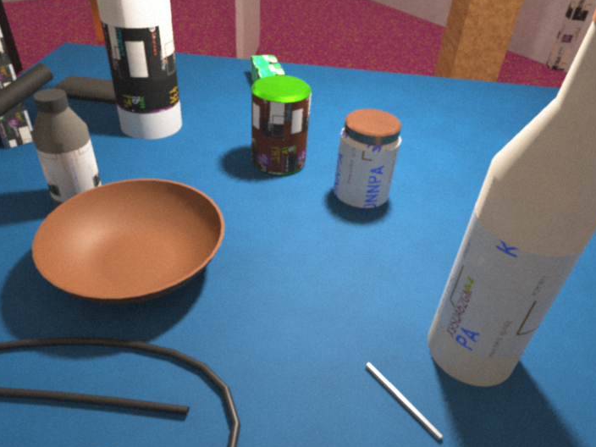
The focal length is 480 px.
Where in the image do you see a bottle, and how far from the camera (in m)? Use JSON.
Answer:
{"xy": [538, 209], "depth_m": 0.294}

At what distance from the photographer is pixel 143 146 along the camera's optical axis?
0.670m

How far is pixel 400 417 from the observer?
1.245ft

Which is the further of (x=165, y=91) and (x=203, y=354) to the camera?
(x=165, y=91)

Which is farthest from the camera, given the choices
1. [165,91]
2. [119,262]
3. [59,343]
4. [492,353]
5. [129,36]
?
[165,91]

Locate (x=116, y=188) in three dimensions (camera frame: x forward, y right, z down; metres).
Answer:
(0.525, -0.199, -0.039)

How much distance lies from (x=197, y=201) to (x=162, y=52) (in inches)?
9.24

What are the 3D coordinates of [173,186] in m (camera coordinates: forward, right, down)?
(0.531, -0.138, -0.041)

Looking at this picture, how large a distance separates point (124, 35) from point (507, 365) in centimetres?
55.8

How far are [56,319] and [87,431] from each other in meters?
0.120

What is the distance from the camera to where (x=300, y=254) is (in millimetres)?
519

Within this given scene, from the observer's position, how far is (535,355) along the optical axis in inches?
17.11

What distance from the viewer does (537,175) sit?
291 millimetres

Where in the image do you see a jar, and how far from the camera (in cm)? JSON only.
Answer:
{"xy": [366, 157], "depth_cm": 53.7}

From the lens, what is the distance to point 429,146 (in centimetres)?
71.8

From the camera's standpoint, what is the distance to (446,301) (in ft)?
1.291

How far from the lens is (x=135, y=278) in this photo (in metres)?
0.472

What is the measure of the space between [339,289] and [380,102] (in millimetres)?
453

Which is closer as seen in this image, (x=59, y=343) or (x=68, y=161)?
(x=59, y=343)

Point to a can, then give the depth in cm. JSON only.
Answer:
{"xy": [279, 124], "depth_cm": 58.3}
